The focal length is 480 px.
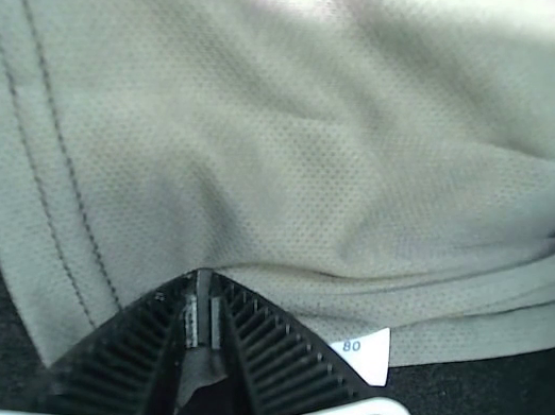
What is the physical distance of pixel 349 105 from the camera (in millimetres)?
149

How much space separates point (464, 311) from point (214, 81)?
0.400 ft

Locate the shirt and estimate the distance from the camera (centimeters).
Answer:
[291, 145], 14.6 centimeters

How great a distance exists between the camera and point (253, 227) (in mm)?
148

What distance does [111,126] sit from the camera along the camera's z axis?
129mm

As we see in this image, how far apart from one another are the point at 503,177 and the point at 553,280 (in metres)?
0.055

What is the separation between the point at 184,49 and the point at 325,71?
1.65 inches

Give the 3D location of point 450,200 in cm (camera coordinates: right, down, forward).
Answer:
(5.7, -0.2, 16.5)

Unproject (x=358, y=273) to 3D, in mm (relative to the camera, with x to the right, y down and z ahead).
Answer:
(27, 22, 165)

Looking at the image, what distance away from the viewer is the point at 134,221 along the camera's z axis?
139 mm

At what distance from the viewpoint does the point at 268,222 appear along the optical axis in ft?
0.486

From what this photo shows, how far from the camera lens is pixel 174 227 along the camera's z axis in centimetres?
14.4

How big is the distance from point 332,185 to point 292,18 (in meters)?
0.050

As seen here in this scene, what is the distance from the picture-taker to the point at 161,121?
0.440 ft

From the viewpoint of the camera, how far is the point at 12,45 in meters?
0.122

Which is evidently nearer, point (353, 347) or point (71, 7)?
point (71, 7)

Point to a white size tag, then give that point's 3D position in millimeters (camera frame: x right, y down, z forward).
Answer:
[359,349], at (30, 52, 179)

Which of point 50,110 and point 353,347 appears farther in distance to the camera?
point 353,347
